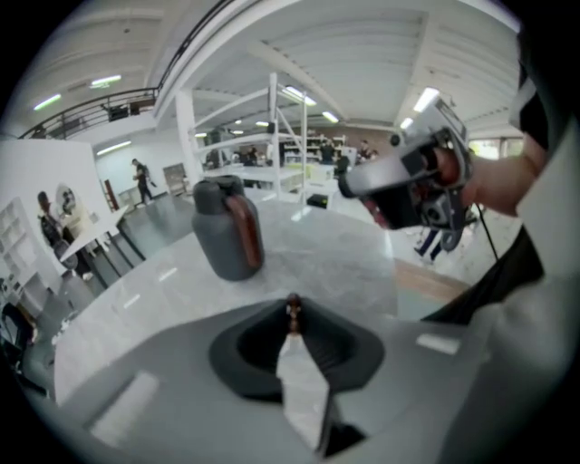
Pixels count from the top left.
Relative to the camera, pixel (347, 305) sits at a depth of 244 millimetres.
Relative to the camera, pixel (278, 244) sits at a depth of 408 millimetres.
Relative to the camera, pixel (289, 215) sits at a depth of 563 millimetres.
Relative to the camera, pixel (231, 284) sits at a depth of 287 millimetres.
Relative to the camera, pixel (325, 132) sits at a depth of 4939 millimetres.
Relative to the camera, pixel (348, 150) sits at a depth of 4563 millimetres.
